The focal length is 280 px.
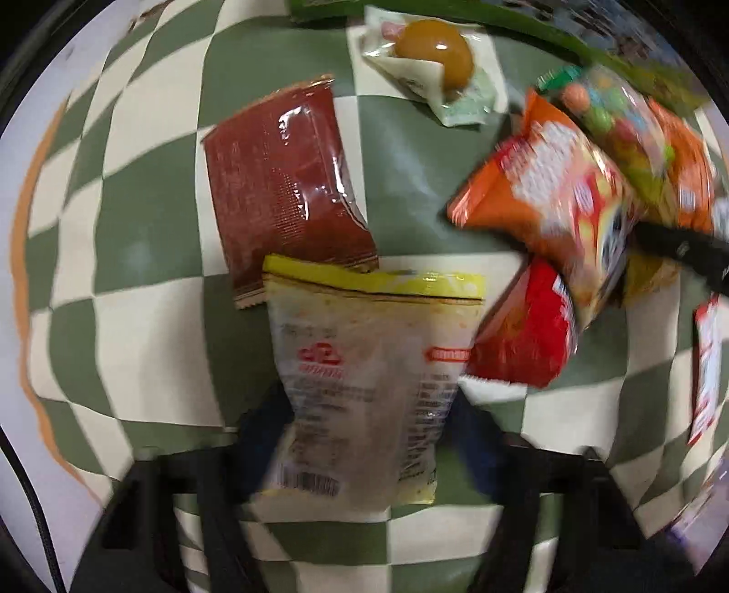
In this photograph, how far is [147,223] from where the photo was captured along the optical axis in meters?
0.09

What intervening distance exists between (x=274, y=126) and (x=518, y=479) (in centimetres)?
13.5

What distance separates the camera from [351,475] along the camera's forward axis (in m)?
0.09

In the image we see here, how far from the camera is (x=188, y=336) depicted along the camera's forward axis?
0.10m

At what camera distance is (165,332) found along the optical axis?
0.10m

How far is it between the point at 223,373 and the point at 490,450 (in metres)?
0.10

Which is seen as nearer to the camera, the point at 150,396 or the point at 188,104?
the point at 188,104

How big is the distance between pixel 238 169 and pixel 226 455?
0.319 feet

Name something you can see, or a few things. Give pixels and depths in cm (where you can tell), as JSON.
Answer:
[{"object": "orange-and-red printed bag", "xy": [546, 191]}, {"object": "dark red flat foil sachet", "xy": [282, 191], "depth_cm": 9.1}, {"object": "sealed amber jelly cup", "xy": [433, 54]}, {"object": "green-and-cream checked counter", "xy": [150, 191], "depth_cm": 8.8}, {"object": "yellow top strip", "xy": [372, 282]}, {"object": "red packet", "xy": [524, 337]}]

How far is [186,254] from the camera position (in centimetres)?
9.6

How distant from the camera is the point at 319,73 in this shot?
0.270ft

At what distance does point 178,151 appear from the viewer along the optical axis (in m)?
0.09

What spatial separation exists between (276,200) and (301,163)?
0.053 ft

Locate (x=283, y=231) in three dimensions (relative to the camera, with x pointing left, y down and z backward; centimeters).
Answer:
(2.9, -2.8, -9.4)

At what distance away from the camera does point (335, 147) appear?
0.09 meters

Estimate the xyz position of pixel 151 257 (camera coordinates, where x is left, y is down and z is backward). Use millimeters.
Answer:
(94, -23, -95)
